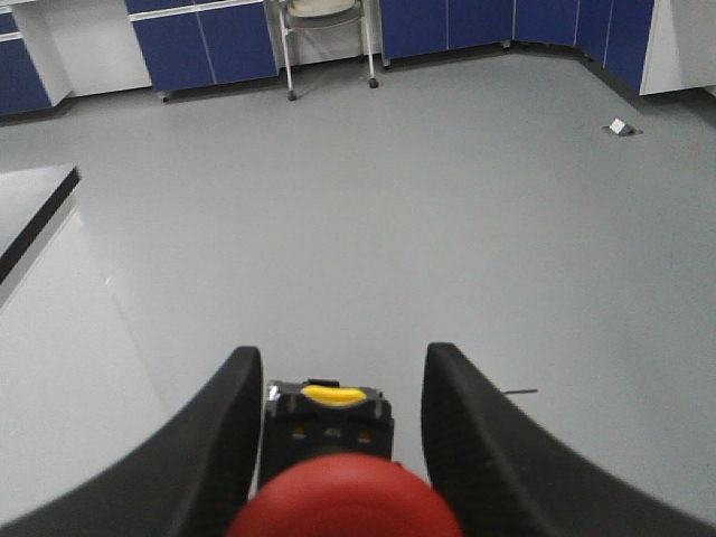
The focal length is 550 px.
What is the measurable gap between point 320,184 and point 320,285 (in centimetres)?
69.1

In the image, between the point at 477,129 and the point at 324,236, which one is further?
the point at 477,129

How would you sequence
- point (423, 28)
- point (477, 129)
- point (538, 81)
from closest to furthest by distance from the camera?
point (477, 129) < point (538, 81) < point (423, 28)

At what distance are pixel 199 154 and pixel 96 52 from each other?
1.431 metres

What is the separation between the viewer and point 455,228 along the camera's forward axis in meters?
1.943

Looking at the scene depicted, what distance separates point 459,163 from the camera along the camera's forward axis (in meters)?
2.332

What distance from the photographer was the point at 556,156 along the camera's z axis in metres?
2.259

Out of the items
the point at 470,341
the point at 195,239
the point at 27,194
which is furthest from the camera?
the point at 195,239

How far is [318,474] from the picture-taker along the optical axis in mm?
85

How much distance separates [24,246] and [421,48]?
3028 mm

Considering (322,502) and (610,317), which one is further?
(610,317)

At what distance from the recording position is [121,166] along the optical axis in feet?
9.362

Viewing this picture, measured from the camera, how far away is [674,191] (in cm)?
193.8

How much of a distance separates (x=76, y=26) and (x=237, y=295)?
2.670 meters

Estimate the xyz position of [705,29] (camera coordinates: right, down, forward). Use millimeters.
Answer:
(1501, -899, 2306)

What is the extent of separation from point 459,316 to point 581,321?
1.055 ft

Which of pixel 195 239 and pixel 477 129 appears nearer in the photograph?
pixel 195 239

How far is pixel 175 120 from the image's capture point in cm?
331.1

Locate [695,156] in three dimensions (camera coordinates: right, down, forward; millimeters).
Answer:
(1326, -339, 2106)

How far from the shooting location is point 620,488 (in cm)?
7.0

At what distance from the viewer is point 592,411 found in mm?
1273

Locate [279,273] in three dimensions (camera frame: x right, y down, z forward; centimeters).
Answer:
(-22.2, 9.6, 187.8)

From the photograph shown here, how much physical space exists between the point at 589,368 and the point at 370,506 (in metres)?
1.446
